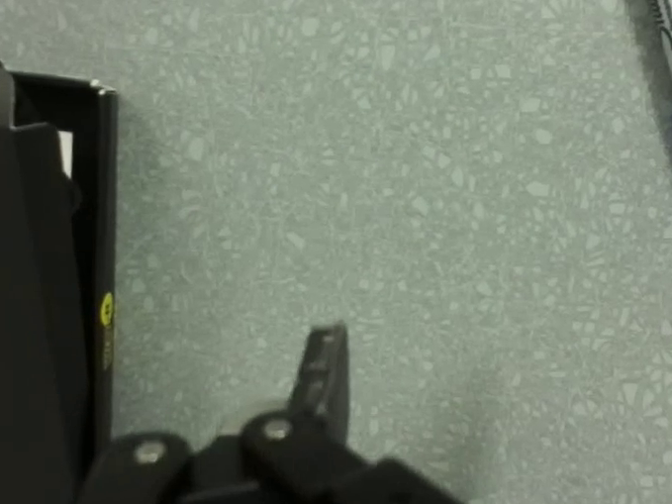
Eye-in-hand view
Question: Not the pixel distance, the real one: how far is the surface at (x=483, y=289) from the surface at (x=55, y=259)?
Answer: 13.3 cm.

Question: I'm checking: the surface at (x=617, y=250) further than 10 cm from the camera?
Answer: Yes.

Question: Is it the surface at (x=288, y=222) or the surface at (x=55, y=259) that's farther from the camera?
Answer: The surface at (x=288, y=222).

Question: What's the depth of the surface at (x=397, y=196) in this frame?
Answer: 24.1 cm.

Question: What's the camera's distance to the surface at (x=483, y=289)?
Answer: 24.4 cm.

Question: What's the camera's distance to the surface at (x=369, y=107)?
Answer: 23.6 cm.

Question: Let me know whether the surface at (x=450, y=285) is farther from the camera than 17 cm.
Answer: Yes.

